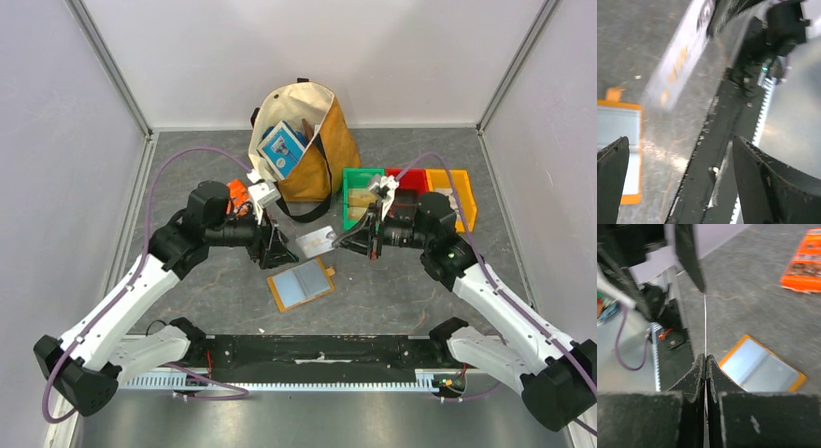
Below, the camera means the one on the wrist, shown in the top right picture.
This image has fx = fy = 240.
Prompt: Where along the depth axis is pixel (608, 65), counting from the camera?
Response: Approximately 38.2 centimeters

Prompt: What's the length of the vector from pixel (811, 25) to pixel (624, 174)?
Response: Approximately 41.1 centimeters

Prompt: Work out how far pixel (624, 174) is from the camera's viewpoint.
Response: Approximately 12.9 centimeters

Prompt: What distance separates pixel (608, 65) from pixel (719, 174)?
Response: Approximately 27.7 centimeters

